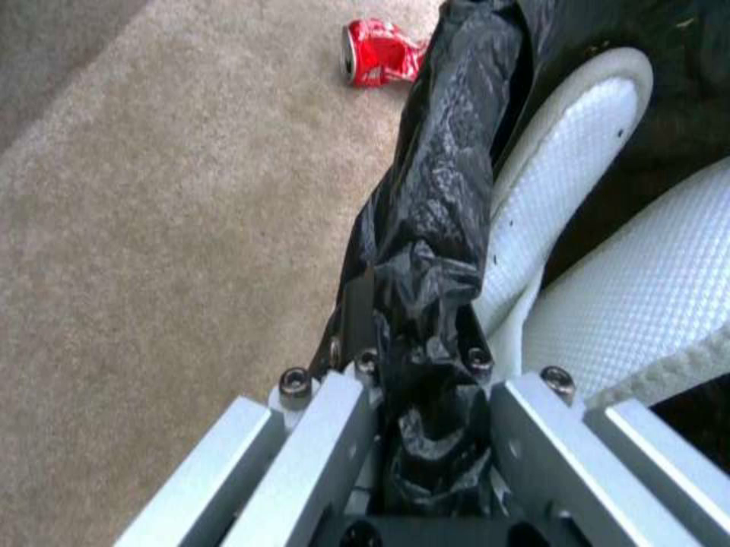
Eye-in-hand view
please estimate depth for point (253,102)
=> Point (253,102) sits about 18.2 inches away.
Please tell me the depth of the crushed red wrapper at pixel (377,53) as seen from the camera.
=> Close to 18.6 inches.
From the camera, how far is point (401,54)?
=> About 19.0 inches.
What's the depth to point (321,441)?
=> Maybe 3.0 inches.
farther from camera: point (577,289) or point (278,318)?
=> Point (278,318).
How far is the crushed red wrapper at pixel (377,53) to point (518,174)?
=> About 14.3 inches.
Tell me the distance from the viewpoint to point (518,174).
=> Looks like 6.4 inches.
